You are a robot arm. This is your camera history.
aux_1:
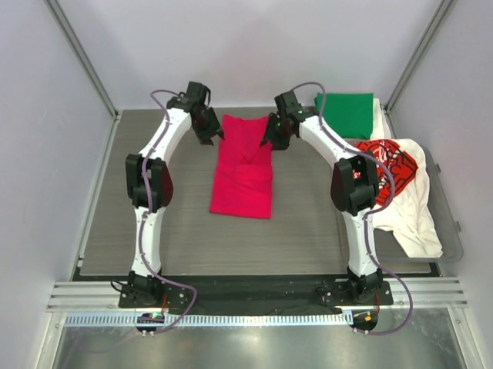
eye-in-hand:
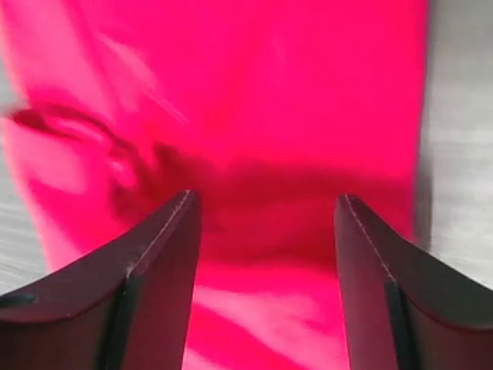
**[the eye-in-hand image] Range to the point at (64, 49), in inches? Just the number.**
9.9

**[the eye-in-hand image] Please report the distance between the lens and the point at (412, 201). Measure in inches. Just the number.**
8.4

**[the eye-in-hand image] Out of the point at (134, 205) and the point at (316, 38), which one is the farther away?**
point at (134, 205)

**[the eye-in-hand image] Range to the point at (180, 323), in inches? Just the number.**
4.9

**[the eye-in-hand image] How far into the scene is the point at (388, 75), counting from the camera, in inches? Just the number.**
7.4

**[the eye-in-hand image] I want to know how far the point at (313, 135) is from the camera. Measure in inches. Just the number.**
8.4

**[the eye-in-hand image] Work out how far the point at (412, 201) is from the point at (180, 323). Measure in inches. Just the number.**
4.7

